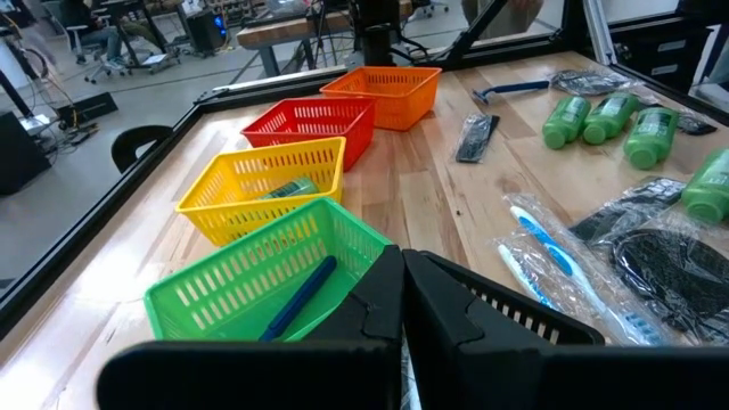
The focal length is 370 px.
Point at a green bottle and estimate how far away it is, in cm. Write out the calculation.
Pixel: (560, 130)
Opposite edges: (551, 114), (579, 130)
Size in pixels = sqrt((579 - 551)^2 + (130 - 114)^2) = 32 px
Real size ≈ 3.9 cm
Depth = focal length * real size / size in pixels = 370 * 3.9 / 32 = 45.1 cm
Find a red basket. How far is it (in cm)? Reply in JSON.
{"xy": [300, 120], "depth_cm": 63.8}
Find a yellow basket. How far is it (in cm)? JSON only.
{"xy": [244, 174], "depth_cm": 49.4}
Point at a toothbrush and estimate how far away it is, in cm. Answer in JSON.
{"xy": [627, 324], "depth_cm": 25.1}
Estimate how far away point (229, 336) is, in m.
0.31
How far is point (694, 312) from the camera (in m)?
0.25
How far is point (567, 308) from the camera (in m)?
0.28
